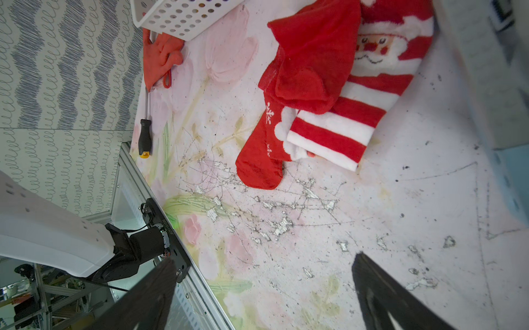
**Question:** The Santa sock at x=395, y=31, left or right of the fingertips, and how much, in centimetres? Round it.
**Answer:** 11 centimeters right

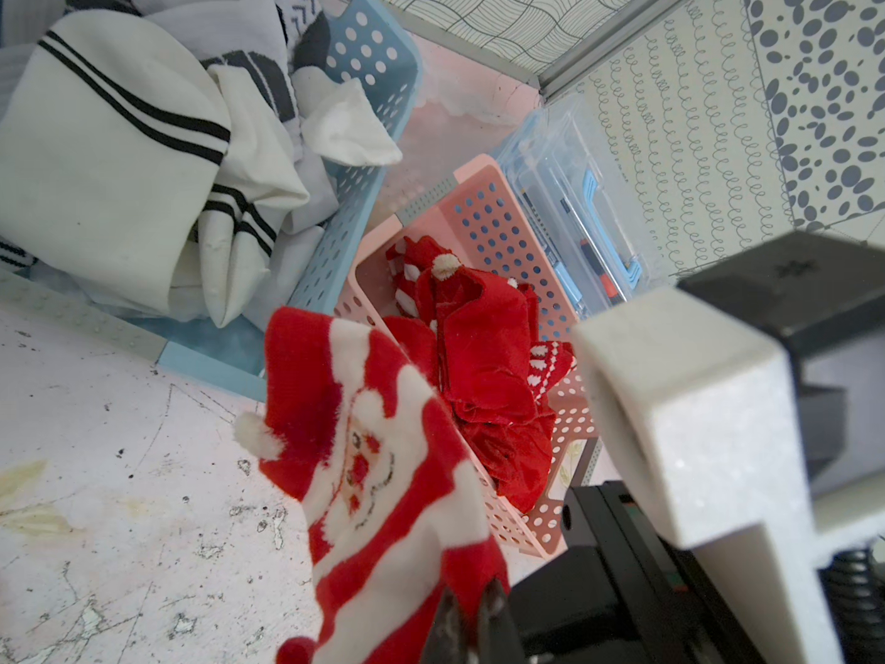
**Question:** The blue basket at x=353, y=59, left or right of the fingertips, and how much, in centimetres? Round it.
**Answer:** 10 centimeters left

